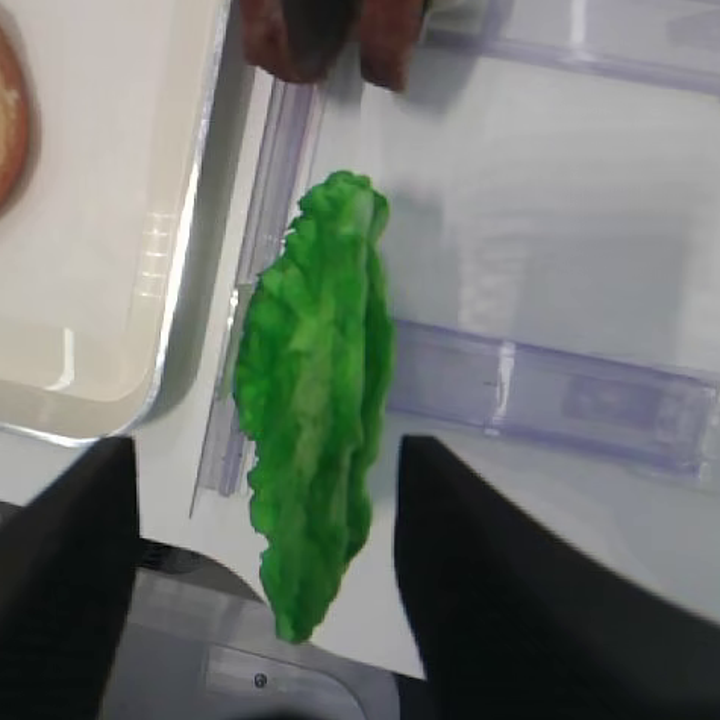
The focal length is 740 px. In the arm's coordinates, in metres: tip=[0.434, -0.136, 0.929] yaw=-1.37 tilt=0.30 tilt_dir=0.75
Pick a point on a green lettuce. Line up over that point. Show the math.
Green lettuce: at (313, 387)
Going straight down, the gripper lands at: (304, 403)
Gap right in the image ≈ 0.002 m
Gap up in the image ≈ 0.004 m
Image right, in the arm's axes = (cos(yaw), sin(yaw)) = (cos(-1.37), sin(-1.37)) = (0.199, -0.980)
Image up, in the arm's axes = (-sin(yaw), cos(yaw)) = (0.980, 0.199)
Move = gap right × image right + gap up × image up = 0.002 × (0.199, -0.980) + 0.004 × (0.980, 0.199) = (0.004, -0.001) m
New position = tip + move = (0.434, -0.136) + (0.004, -0.001) = (0.438, -0.137) m
Length of the move = √(0.004² + (-0.001)²) = 0.004 m
Lined up to begin with (within 0.02 m)? 0.004 < 0.02, so yes
